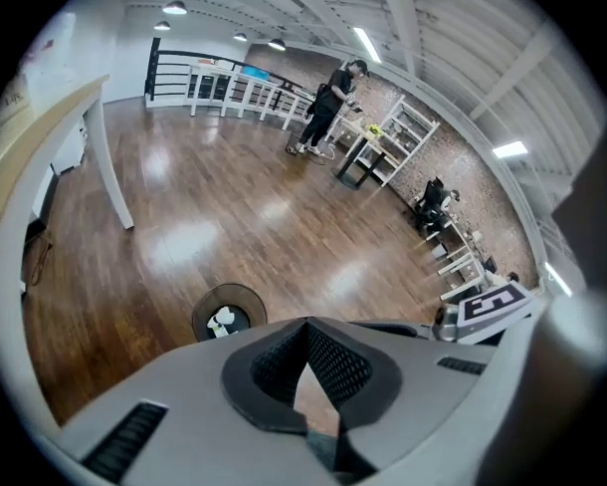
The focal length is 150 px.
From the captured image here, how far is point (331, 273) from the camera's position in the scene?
1042 mm

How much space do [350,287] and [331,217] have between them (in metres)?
0.698

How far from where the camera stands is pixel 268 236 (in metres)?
0.972

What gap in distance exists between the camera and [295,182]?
4.914ft

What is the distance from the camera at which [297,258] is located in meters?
0.978

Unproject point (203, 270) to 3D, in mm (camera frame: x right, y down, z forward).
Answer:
(-505, 140, 669)

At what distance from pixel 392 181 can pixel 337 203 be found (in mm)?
2981

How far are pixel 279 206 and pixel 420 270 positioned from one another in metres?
2.063

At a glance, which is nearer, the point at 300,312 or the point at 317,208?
the point at 300,312

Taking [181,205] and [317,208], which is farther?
[317,208]

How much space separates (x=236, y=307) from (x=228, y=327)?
0.099 meters

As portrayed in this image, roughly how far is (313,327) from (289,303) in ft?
2.473

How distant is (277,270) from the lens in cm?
86.5

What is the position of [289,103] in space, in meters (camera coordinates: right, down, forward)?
(-0.379, -3.660, 3.033)

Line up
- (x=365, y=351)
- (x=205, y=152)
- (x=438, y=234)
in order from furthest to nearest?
(x=438, y=234)
(x=205, y=152)
(x=365, y=351)

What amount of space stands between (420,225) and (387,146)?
213.1cm

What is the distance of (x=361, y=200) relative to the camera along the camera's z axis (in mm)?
2058

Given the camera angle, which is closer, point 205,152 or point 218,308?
point 218,308

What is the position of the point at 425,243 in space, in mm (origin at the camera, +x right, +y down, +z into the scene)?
(2513, 17, 2585)

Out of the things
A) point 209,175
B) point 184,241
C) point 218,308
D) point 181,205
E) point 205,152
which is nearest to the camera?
point 218,308

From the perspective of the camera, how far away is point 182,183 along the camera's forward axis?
0.867m

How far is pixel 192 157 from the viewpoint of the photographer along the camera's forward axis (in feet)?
3.428

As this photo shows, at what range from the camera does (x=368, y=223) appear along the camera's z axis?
1746 mm
